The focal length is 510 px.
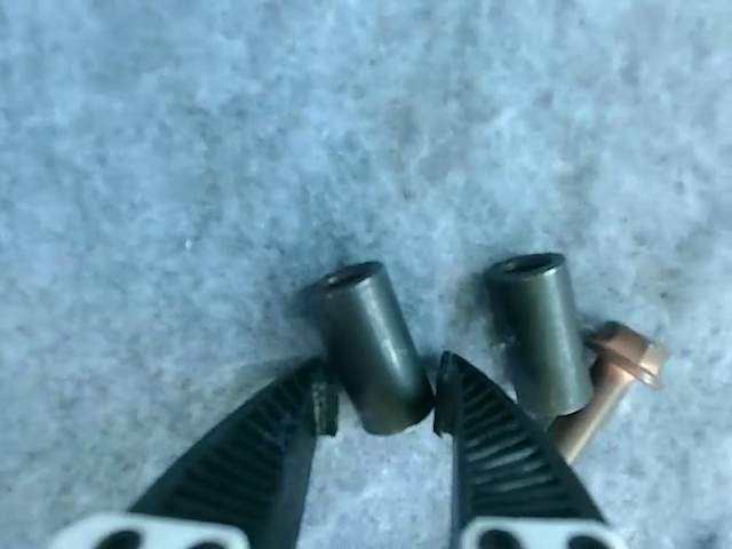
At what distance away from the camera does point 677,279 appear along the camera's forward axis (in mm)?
136

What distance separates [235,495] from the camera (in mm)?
82

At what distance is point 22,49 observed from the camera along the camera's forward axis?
0.09m

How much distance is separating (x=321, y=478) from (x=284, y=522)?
38 millimetres

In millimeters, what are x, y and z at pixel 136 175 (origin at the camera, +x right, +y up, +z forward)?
(-48, 20, 102)

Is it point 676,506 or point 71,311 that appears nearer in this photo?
point 71,311

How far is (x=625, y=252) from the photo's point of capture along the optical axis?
5.15 inches

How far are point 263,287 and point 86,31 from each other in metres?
0.06

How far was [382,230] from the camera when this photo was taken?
0.379 ft

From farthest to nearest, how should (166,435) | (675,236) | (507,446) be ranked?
(675,236) > (166,435) > (507,446)

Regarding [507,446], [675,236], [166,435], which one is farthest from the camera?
[675,236]

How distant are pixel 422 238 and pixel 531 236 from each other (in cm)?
2.7

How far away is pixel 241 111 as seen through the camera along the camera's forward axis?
104mm

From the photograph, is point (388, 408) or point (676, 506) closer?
point (388, 408)

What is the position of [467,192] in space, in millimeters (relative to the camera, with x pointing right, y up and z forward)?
(20, 19, 118)

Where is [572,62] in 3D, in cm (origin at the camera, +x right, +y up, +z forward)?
(4.4, 4.9, 11.8)

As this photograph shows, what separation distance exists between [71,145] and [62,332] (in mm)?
37

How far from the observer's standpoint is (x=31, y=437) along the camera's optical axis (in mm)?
107

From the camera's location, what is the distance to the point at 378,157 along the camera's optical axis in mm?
112

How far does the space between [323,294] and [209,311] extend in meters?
0.03

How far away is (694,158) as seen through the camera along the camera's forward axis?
0.428 feet

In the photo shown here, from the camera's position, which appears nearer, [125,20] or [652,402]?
[125,20]

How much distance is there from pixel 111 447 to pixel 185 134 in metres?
0.07
